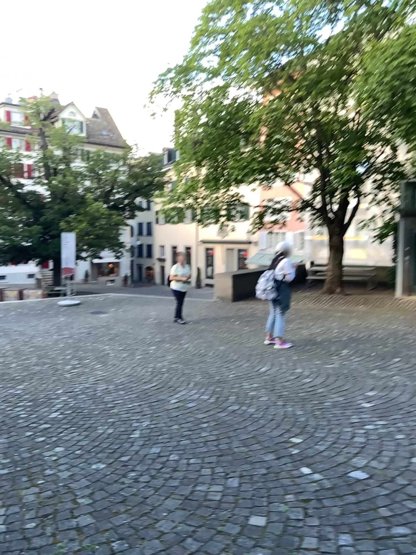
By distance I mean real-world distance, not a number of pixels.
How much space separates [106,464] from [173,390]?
1660 mm

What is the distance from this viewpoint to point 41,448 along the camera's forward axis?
3.29 metres

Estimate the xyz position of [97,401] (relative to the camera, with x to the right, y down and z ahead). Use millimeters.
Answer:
(-1023, 1210, 4332)

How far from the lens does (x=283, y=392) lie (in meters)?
4.35

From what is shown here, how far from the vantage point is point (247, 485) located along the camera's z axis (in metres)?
2.62

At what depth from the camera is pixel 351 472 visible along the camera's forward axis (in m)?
2.70

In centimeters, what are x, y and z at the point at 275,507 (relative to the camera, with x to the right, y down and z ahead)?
(35, 121, 238)

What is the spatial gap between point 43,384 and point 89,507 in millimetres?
2736

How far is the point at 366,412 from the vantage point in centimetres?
368

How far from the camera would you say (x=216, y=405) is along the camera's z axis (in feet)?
13.4

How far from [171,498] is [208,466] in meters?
0.41

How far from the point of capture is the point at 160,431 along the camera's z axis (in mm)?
3516

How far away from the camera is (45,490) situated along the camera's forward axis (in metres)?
2.69

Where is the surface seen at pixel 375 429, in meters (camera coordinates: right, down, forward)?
(1.20, 1.13, 3.33)

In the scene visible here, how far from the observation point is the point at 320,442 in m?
3.15
